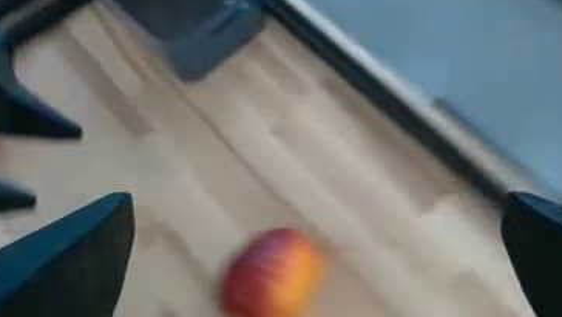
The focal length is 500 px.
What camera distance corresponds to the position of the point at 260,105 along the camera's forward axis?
20.88 inches

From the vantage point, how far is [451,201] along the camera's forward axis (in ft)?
1.53

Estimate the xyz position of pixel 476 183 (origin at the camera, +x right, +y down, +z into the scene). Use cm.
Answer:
(18.1, 2.2, 46.4)

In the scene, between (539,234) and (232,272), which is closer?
(539,234)

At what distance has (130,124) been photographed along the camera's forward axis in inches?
21.05

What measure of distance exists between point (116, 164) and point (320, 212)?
8.41 inches

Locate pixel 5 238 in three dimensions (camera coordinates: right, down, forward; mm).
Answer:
(-266, 77, 488)

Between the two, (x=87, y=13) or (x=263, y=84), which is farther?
(x=87, y=13)

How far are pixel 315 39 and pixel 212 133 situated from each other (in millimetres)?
153

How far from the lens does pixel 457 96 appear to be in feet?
4.76

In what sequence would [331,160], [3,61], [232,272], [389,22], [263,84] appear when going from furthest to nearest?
1. [389,22]
2. [263,84]
3. [331,160]
4. [232,272]
5. [3,61]

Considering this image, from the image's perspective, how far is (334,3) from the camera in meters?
1.64

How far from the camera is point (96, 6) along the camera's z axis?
61.3 cm

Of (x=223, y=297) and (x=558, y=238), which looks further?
(x=223, y=297)

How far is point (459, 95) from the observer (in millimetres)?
1454

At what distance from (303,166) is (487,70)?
1180mm

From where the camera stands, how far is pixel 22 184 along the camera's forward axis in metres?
0.51

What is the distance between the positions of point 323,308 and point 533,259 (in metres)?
0.36

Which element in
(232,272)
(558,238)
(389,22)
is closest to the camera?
(558,238)

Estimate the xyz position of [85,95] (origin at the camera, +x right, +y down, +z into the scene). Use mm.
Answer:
(-217, -71, 557)

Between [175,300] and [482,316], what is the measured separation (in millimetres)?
264

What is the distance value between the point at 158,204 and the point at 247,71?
0.17 m

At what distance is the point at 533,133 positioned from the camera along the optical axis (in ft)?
4.54
